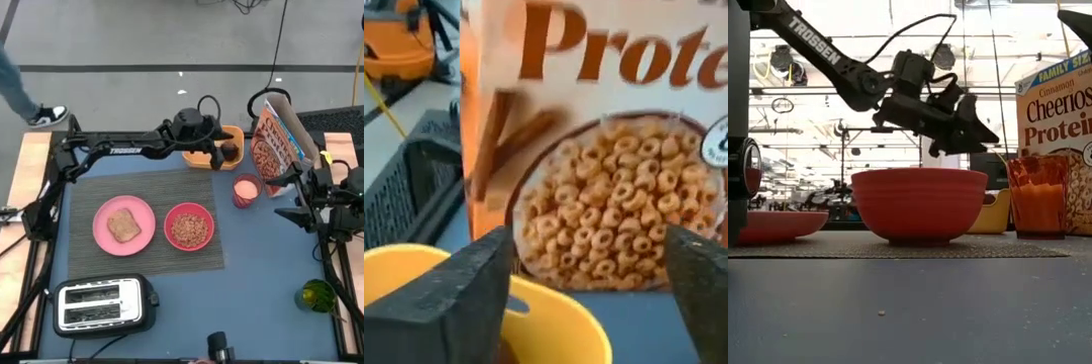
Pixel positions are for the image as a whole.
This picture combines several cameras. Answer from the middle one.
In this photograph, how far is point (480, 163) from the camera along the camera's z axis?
0.191 meters

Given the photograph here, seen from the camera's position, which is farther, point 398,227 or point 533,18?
point 398,227

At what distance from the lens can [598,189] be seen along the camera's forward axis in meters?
0.223

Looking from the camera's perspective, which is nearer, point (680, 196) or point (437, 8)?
point (680, 196)

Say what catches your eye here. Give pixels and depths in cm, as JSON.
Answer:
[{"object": "tray", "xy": [374, 275], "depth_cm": 19.3}]

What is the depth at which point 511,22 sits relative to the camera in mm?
143

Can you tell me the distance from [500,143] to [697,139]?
0.117 m

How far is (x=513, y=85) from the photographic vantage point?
0.164m

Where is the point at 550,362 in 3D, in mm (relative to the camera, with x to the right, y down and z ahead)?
(3, 101, 198)

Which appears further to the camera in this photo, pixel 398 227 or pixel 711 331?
pixel 398 227

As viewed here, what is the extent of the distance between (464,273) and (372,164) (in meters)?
1.730

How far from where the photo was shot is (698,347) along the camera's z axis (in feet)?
0.285

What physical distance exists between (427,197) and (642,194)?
235 millimetres

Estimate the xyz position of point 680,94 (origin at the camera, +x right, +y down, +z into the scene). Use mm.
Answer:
(71, -46, 186)

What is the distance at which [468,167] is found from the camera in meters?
0.196

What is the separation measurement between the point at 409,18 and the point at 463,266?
2.301m

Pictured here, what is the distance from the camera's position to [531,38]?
150 mm

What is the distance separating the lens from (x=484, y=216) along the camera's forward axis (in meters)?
0.216
